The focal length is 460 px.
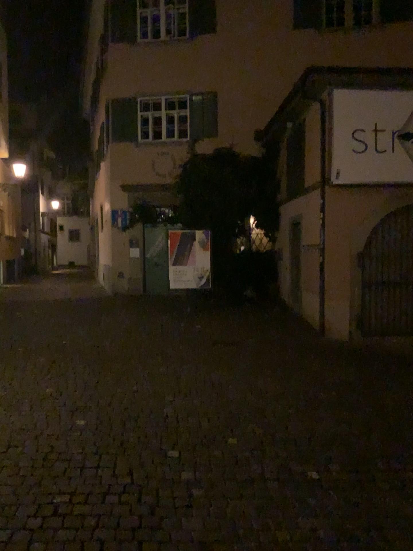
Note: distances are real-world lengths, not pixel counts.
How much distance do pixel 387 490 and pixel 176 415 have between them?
188 centimetres

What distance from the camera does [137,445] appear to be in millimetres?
3566

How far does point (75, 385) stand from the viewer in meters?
4.84

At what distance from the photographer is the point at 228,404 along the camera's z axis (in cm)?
458

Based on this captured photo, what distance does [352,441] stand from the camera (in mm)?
3893

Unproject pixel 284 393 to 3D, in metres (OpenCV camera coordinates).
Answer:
(0.85, 1.35, 4.96)

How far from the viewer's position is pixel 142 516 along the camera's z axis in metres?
2.65

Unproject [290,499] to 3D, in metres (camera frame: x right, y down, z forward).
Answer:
(0.55, 1.48, 2.95)

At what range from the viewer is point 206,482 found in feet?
10.2

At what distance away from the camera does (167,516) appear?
2.68 meters

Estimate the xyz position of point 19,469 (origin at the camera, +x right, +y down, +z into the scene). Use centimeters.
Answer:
(-126, 135, 309)

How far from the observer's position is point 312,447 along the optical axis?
3.73 meters

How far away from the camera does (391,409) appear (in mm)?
4625

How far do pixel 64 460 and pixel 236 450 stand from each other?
1300mm
